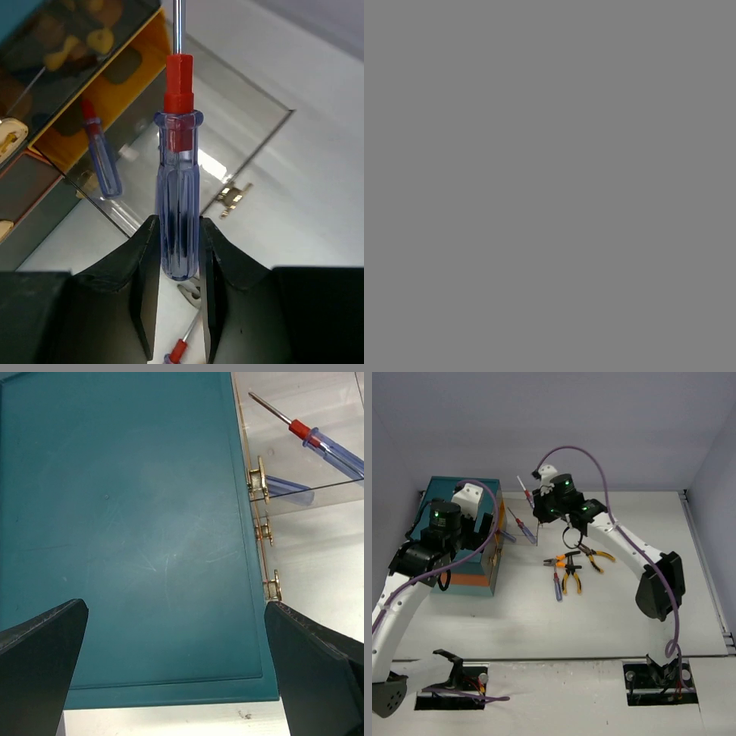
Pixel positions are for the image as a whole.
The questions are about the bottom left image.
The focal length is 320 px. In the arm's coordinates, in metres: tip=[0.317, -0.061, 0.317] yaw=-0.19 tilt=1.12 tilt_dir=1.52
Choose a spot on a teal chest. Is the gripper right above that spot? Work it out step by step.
Teal chest: at (118, 534)
Going straight down, the gripper lands at: (208, 617)
Gap right in the picture ≈ -0.072 m
Gap up in the picture ≈ 0.067 m
Picture right, in the arm's axes = (cos(yaw), sin(yaw)) = (cos(-0.19), sin(-0.19)) = (0.982, -0.189)
Picture up, in the arm's axes = (-sin(yaw), cos(yaw)) = (0.189, 0.982)
Move = gap right * picture right + gap up * picture up = -0.072 * (0.982, -0.189) + 0.067 * (0.189, 0.982) = (-0.058, 0.079) m
Goal = tip + move = (0.317, -0.061) + (-0.058, 0.079) = (0.259, 0.018) m
Distance to move = sqrt((-0.058)^2 + 0.079^2) = 0.098 m
Lined up (within 0.02 m)? 0.098 >= 0.02, so no
